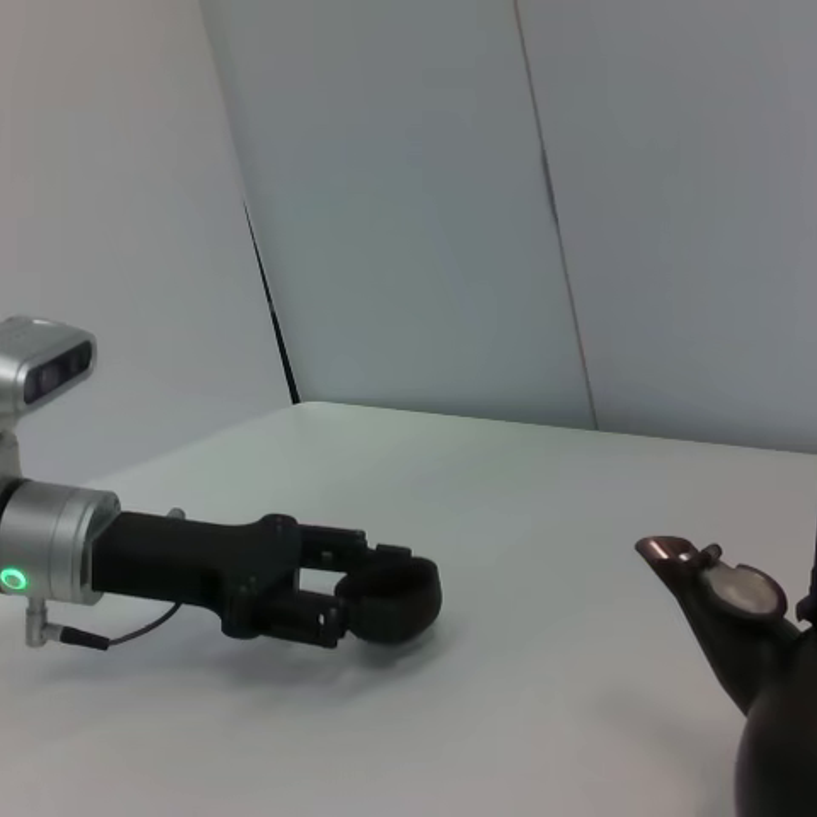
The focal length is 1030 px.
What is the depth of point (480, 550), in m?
0.598
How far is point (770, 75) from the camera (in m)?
0.566
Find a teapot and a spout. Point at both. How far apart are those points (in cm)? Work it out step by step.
Teapot: at (787, 676), depth: about 28.0 cm
Spout: at (734, 605), depth: about 30.6 cm
Gap in the image plane: about 1.5 cm
Depth gap = 30.6 - 28.0 = 2.6 cm
Straight-line distance = sqrt(gap in the image plane^2 + depth gap^2) = sqrt(1.5^2 + 2.6^2) = 3.0 cm
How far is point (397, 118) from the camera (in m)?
0.815
